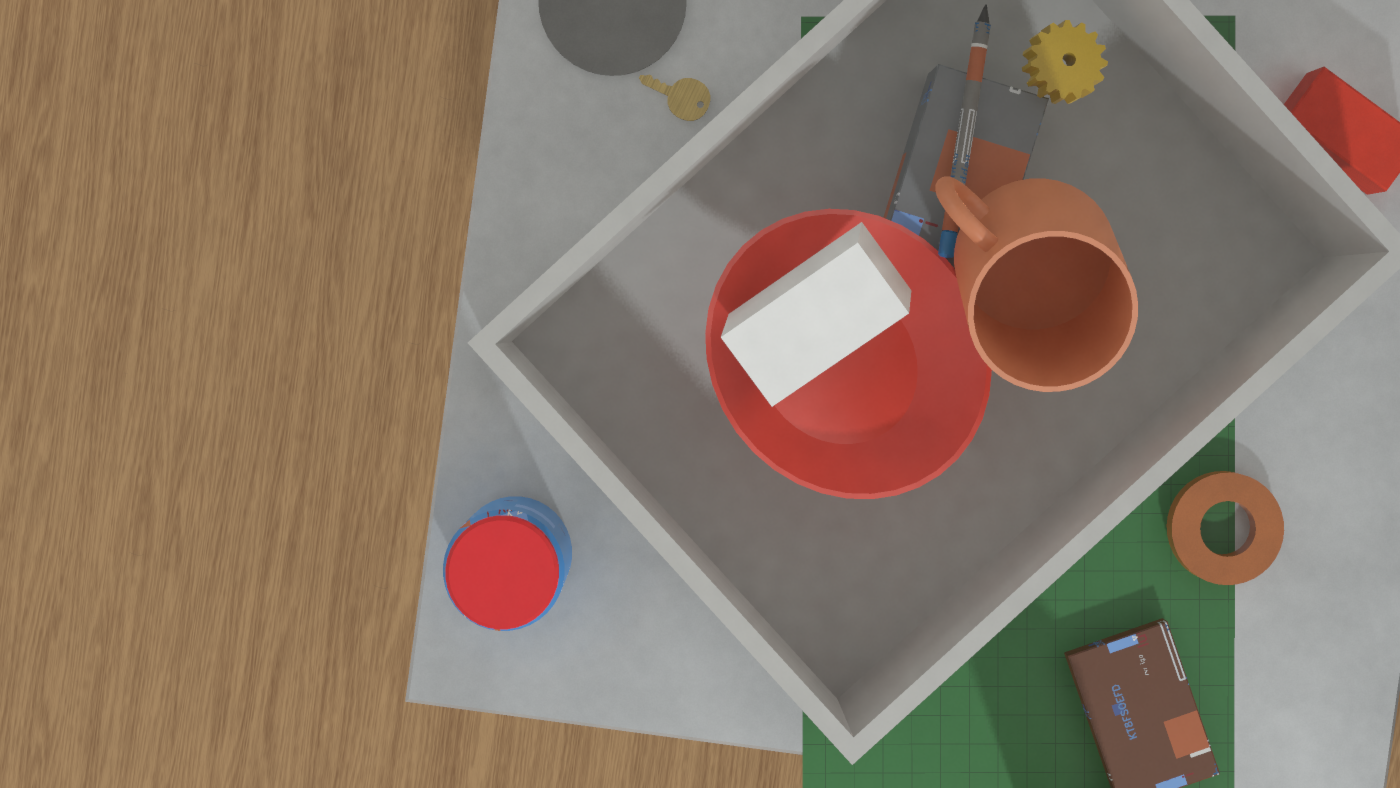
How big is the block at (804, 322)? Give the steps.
Actual span ≈ 9.5 cm
Endpoints: (742, 366), (891, 263)
Apparent span = √((891 − 742)² + (366 − 263)²) = 181 px
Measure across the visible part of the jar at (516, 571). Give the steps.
Actual span ≈ 6.4 cm
Endpoints: (466, 521), (551, 606)
Apparent span = √((551 − 466)² + (606 − 521)²) = 120 px
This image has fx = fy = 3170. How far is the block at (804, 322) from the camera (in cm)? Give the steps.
Distance from the camera = focal length × actual span ÷ apparent span = 3170 × 9.5 ÷ 181 = 166.4 cm
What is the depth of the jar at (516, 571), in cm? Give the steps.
Distance from the camera = focal length × actual span ÷ apparent span = 3170 × 6.4 ÷ 120 = 169.1 cm
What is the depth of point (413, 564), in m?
2.455
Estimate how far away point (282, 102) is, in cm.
244.5
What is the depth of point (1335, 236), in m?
1.753
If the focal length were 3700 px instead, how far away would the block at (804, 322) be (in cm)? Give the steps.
Distance from the camera = focal length × actual span ÷ apparent span = 3700 × 9.5 ÷ 181 = 194.2 cm
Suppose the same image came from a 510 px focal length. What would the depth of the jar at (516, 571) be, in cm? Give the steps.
Distance from the camera = focal length × actual span ÷ apparent span = 510 × 6.4 ÷ 120 = 27.2 cm
